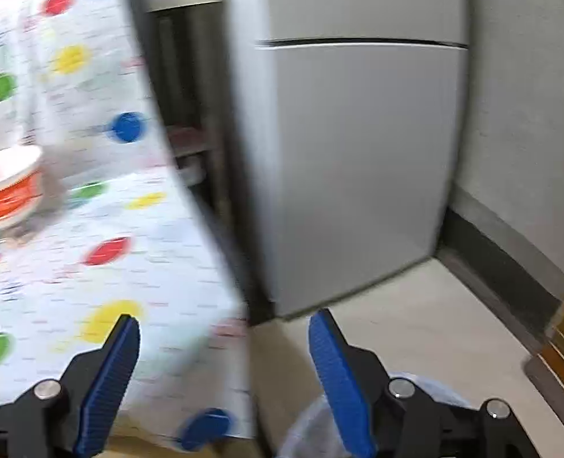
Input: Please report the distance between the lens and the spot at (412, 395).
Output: 75 millimeters
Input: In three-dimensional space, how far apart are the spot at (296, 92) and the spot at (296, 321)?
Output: 529 millimeters
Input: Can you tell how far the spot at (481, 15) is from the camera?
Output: 631 millimeters
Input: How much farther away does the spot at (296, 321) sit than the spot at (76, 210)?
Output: 426 millimeters
